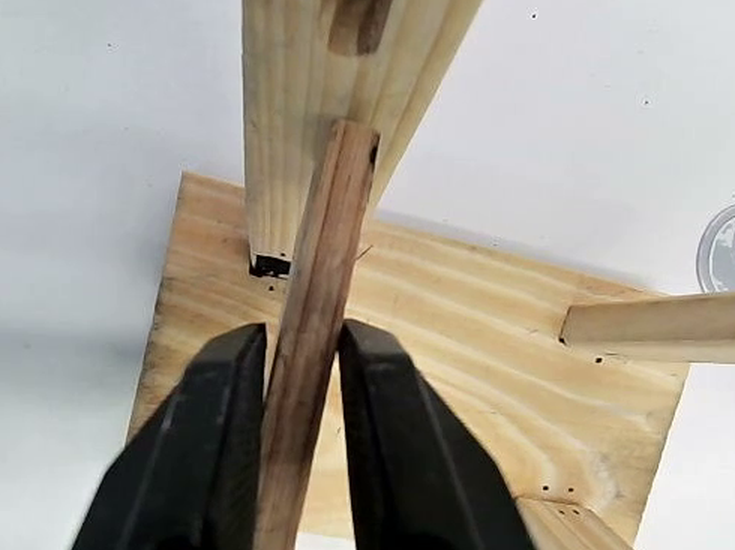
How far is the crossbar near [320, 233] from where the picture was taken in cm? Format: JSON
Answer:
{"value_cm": 9.2}
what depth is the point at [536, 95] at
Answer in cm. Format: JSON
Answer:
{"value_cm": 23.3}
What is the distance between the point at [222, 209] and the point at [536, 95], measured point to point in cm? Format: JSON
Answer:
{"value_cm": 16.0}
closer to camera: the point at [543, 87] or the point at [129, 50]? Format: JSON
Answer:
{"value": "point at [129, 50]"}
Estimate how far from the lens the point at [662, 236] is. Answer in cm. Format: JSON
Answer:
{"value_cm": 25.2}
